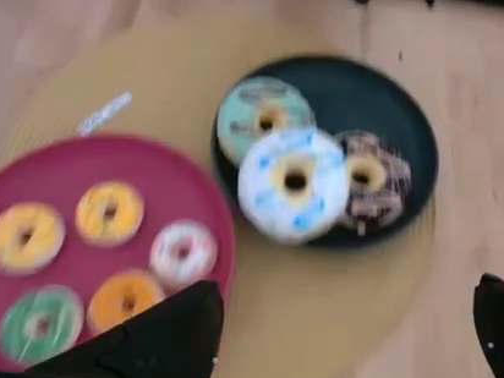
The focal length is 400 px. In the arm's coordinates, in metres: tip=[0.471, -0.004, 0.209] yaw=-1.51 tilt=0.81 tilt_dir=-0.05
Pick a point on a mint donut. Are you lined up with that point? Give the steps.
Mint donut: pixel (40, 326)
Going straight down, the gripper lands at: (291, 366)
Offset right in the image ≈ -0.175 m
Offset up in the image ≈ 0.022 m
Image right, in the arm's axes = (cos(yaw), sin(yaw)) = (cos(-1.51), sin(-1.51)) = (0.061, -0.998)
Image up, in the arm's axes = (-sin(yaw), cos(yaw)) = (0.998, 0.061)
Move = offset right × image right + offset up × image up = -0.175 × (0.061, -0.998) + 0.022 × (0.998, 0.061) = (0.011, 0.176) m
New position = tip + move = (0.471, -0.004) + (0.011, 0.176) = (0.482, 0.172) m
Length of the move = √(0.011² + 0.176²) = 0.176 m
Lined up (within 0.02 m)? 0.176 ≥ 0.02, so no
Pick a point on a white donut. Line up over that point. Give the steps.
White donut: pixel (292, 177)
Going straight down, the gripper lands at: (291, 366)
Offset right in the image ≈ -0.006 m
Offset up in the image ≈ 0.133 m
Image right, in the arm's axes = (cos(yaw), sin(yaw)) = (cos(-1.51), sin(-1.51)) = (0.061, -0.998)
Image up, in the arm's axes = (-sin(yaw), cos(yaw)) = (0.998, 0.061)
Move = offset right × image right + offset up × image up = -0.006 × (0.061, -0.998) + 0.133 × (0.998, 0.061) = (0.132, 0.014) m
New position = tip + move = (0.471, -0.004) + (0.132, 0.014) = (0.603, 0.010) m
Length of the move = √(0.132² + 0.014²) = 0.133 m
Lined up already (within 0.02 m)? 0.133 ≥ 0.02, so no
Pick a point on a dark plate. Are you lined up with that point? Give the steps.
Dark plate: pixel (359, 102)
Going straight down, the gripper lands at: (291, 366)
Offset right in the image ≈ 0.060 m
Offset up in the image ≈ 0.244 m
Image right, in the arm's axes = (cos(yaw), sin(yaw)) = (cos(-1.51), sin(-1.51)) = (0.061, -0.998)
Image up, in the arm's axes = (-sin(yaw), cos(yaw)) = (0.998, 0.061)
Move = offset right × image right + offset up × image up = 0.060 × (0.061, -0.998) + 0.244 × (0.998, 0.061) = (0.247, -0.045) m
New position = tip + move = (0.471, -0.004) + (0.247, -0.045) = (0.718, -0.049) m
Length of the move = √(0.247² + (-0.045)²) = 0.251 m
Lined up (within 0.02 m)? 0.251 ≥ 0.02, so no
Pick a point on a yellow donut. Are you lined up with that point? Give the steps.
Yellow donut: pixel (108, 215)
Going straight down, the gripper lands at: (291, 366)
Offset right in the image ≈ -0.151 m
Offset up in the image ≈ 0.110 m
Image right, in the arm's axes = (cos(yaw), sin(yaw)) = (cos(-1.51), sin(-1.51)) = (0.061, -0.998)
Image up, in the arm's axes = (-sin(yaw), cos(yaw)) = (0.998, 0.061)
Move = offset right × image right + offset up × image up = -0.151 × (0.061, -0.998) + 0.110 × (0.998, 0.061) = (0.101, 0.157) m
New position = tip + move = (0.471, -0.004) + (0.101, 0.157) = (0.572, 0.153) m
Length of the move = √(0.101² + 0.157²) = 0.187 m
Lined up (within 0.02 m)? 0.187 ≥ 0.02, so no
